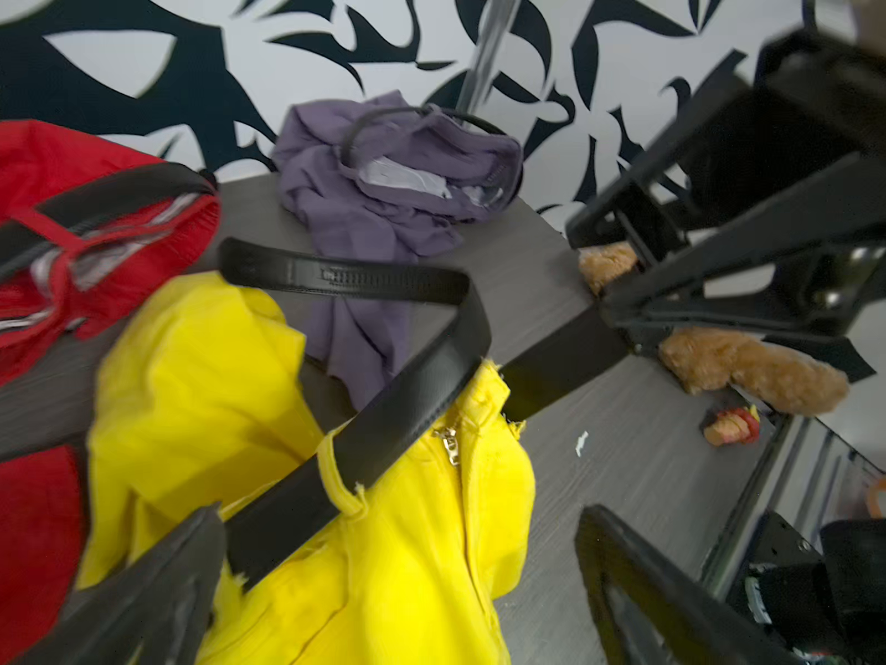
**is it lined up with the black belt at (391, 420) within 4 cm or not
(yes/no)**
No.

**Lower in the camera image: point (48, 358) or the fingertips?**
The fingertips.

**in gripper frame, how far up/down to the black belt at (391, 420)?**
5.1 cm down.

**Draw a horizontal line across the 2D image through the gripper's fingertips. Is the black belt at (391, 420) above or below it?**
Above.

